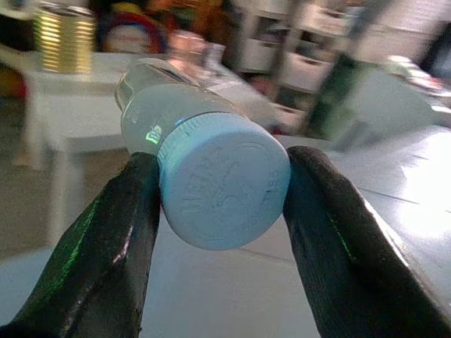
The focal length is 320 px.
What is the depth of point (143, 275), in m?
0.075
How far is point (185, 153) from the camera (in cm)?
8.3
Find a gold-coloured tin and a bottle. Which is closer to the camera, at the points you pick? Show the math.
Gold-coloured tin: at (64, 37), depth ≈ 88.3 cm
Bottle: at (202, 170), depth ≈ 8.4 cm
Depths: 8.4 < 88.3
Closer to the camera: bottle
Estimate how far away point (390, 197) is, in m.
0.309
